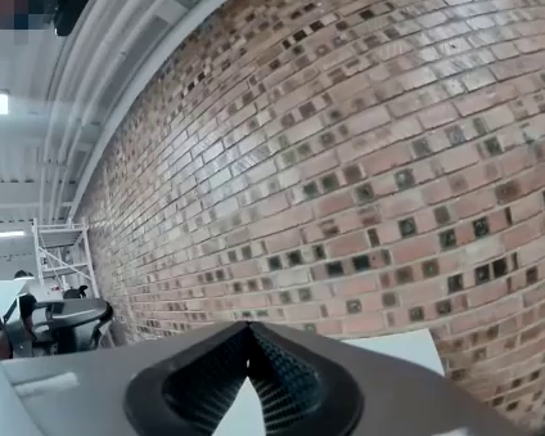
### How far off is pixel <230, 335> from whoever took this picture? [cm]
About 8.4 cm.

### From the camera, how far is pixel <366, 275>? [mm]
About 510 mm.

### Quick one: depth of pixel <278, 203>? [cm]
About 62.9 cm.

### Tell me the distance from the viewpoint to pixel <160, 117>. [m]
About 0.942 m.

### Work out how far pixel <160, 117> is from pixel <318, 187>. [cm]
About 98.2 cm.

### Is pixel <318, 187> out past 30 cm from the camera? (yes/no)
Yes.

